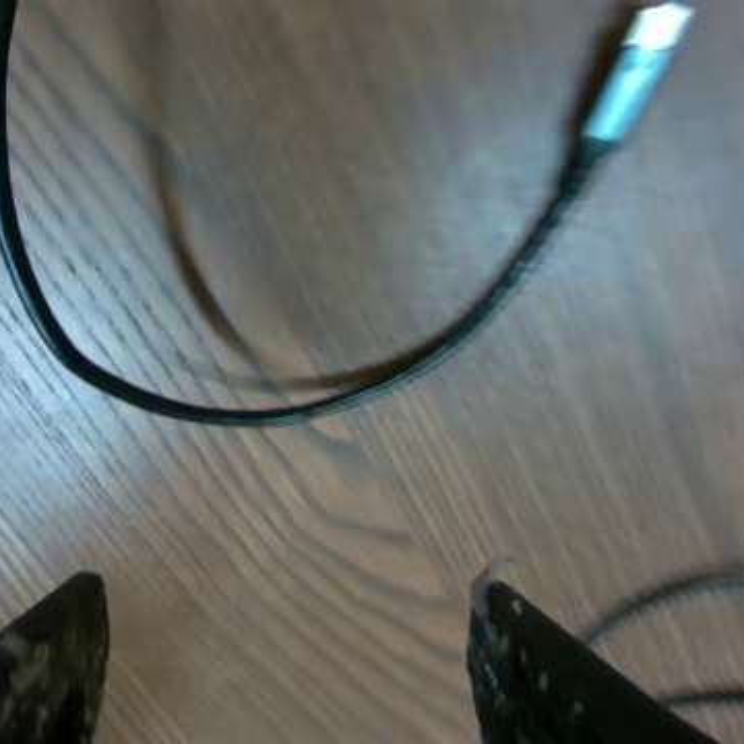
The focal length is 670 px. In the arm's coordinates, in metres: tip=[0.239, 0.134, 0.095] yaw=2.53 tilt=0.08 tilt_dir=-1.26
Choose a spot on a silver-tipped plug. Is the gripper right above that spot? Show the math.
Silver-tipped plug: at (621, 106)
Going straight down, the gripper lands at: (315, 347)
Error right in the picture ~ 0.068 m
Error up in the picture ~ 0.065 m
Picture right, in the arm's axes = (cos(yaw), sin(yaw)) = (cos(2.53), sin(2.53)) = (-0.819, 0.574)
Picture up, in the arm's axes = (-sin(yaw), cos(yaw)) = (-0.574, -0.819)
Move = error right * picture right + error up * picture up = 0.068 * (-0.819, 0.574) + 0.065 * (-0.574, -0.819) = (-0.093, -0.014) m
Target = tip + move = (0.239, 0.134) + (-0.093, -0.014) = (0.146, 0.120) m
Length of the move = sqrt((-0.093)**2 + (-0.014)**2) = 0.094 m
Lined up (within 0.02 m)? 0.094 >= 0.02, so no
